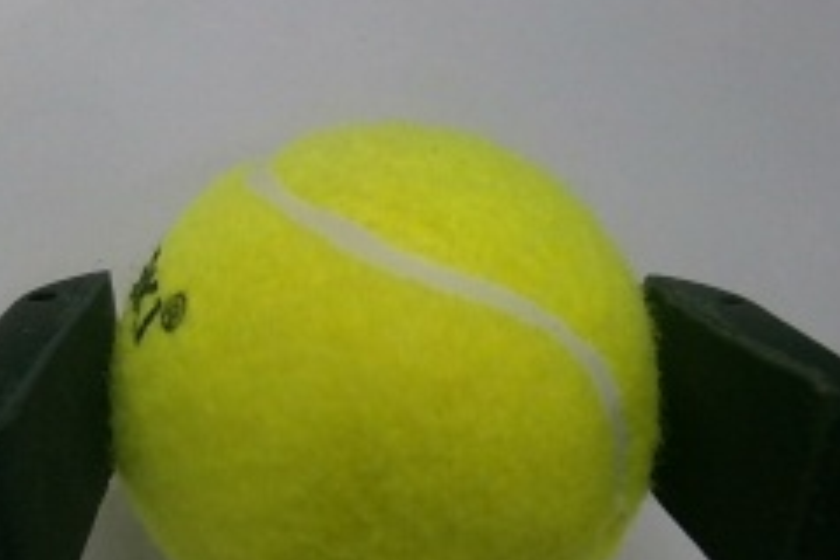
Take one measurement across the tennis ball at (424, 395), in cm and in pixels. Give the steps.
True size ≈ 6.2 cm
Edge pixels: (113, 395), (656, 395)
Size in pixels = 656 - 113 = 543 px
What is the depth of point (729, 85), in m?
0.19
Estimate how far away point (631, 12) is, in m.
0.19
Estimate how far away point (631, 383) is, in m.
0.08
